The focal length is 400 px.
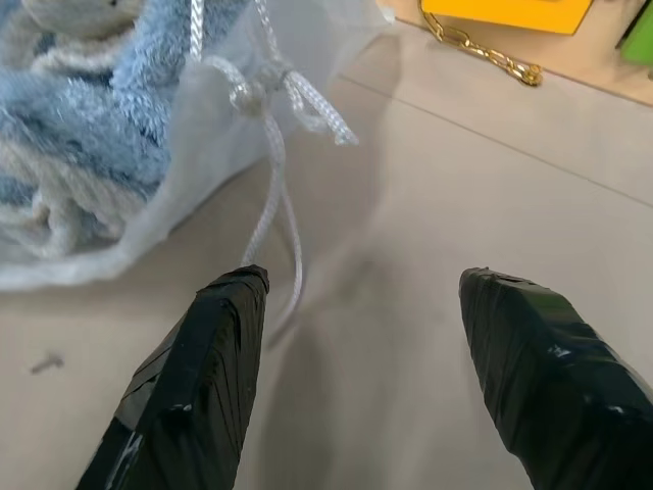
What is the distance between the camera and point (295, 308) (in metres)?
0.130

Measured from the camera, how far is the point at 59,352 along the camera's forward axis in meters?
0.116

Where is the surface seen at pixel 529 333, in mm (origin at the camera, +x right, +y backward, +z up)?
(35, -69, -15)

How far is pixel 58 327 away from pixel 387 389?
0.099 meters

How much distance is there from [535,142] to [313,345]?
16.4 cm

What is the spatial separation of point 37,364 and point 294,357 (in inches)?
2.89

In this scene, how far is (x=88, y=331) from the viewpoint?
119mm

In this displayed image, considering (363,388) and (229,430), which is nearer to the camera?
(229,430)

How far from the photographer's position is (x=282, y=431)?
105 mm

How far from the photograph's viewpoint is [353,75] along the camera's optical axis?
0.757 ft

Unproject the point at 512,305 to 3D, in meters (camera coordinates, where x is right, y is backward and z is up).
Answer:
(0.036, -0.076, -0.012)

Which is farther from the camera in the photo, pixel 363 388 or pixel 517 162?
pixel 517 162

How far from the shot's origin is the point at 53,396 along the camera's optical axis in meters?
0.109

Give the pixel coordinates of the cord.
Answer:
[273, 204]

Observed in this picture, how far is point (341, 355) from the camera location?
121 mm

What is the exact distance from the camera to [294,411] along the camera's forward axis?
0.108 metres

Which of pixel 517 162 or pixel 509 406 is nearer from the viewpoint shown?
pixel 509 406
